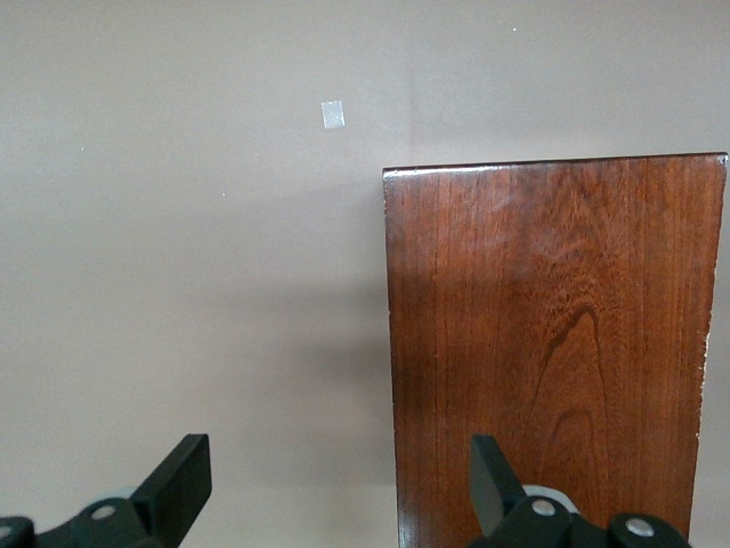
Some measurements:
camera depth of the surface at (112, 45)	52.1 centimeters.
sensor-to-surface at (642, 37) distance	50.0 centimeters.
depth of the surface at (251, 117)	53.1 centimeters.
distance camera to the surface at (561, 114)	51.9 centimeters.
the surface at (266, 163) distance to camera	54.0 centimeters.
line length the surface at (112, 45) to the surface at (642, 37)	61.8 centimeters.
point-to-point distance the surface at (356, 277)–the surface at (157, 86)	33.3 centimeters.
